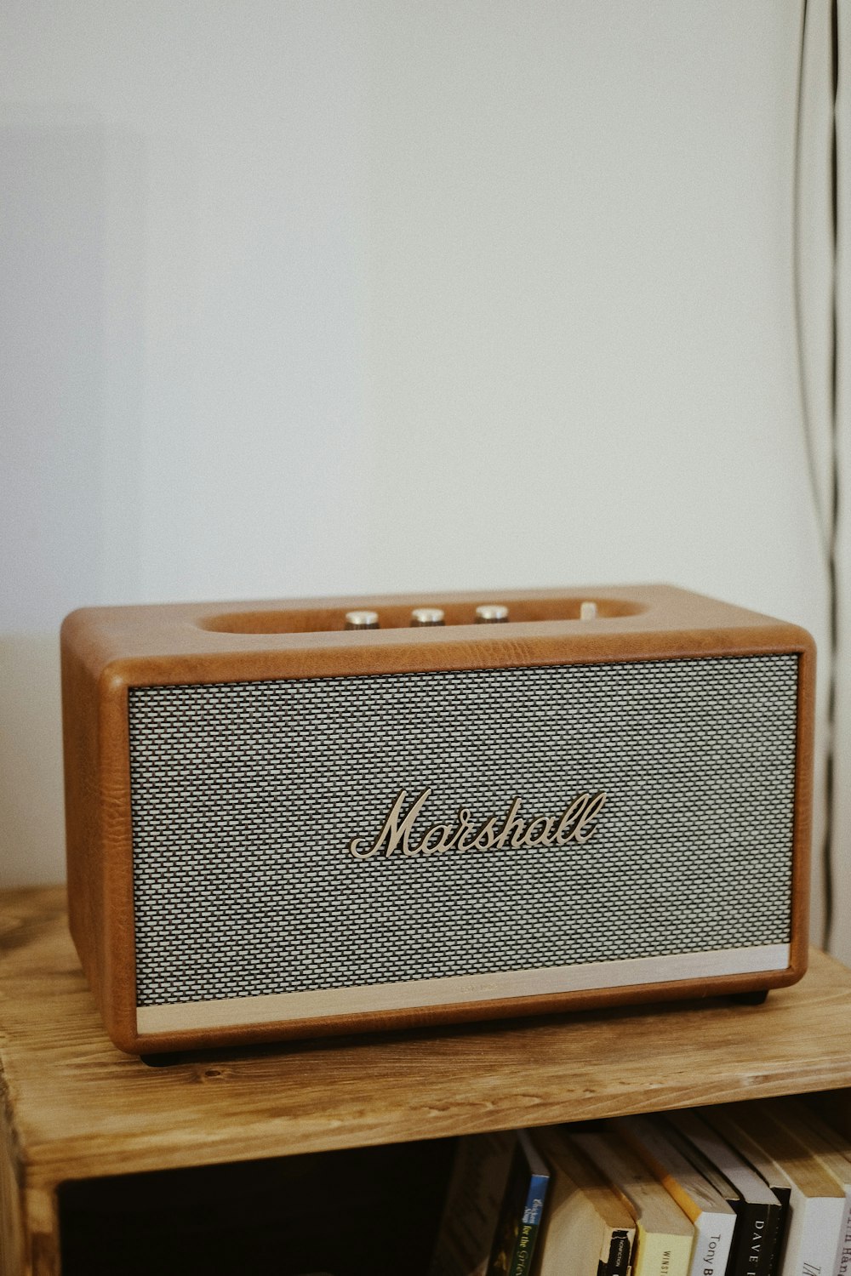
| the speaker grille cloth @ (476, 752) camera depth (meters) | 0.90 |
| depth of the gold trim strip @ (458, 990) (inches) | 36 |
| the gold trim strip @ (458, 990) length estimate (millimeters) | 303 |
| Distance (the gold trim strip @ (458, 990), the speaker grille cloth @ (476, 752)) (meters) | 0.11 |
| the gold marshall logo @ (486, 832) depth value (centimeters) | 91 |
